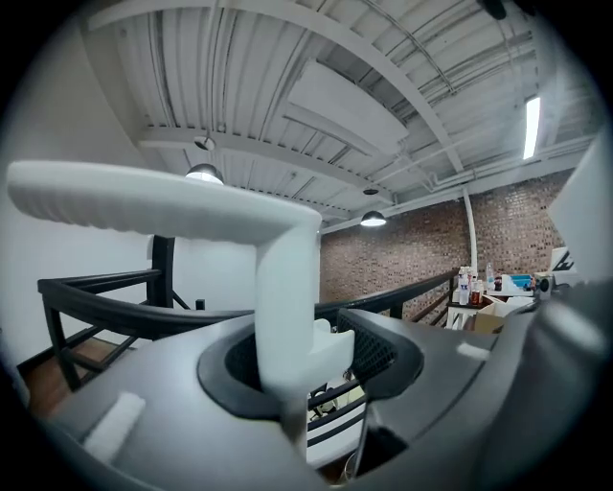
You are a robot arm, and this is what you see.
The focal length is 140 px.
Estimate the camera's range to the spot at pixel 370,261.
14.3 feet
How far are the spot at pixel 324,208 and the spot at pixel 318,184 from each other?
4.7 feet
In this picture, how far from the camera is the spot at pixel 413,256?
10.3 feet
i need the depth for the spot at pixel 324,208
16.1 feet
distance camera the spot at pixel 222,147
5.8 feet
How far away does the spot at pixel 365,121 sit from the point where this was shot?
4.4 feet
distance from camera to the spot at pixel 318,184?
11.7 feet
Find the distance between the spot at pixel 412,271 and the camera.
10.2 feet
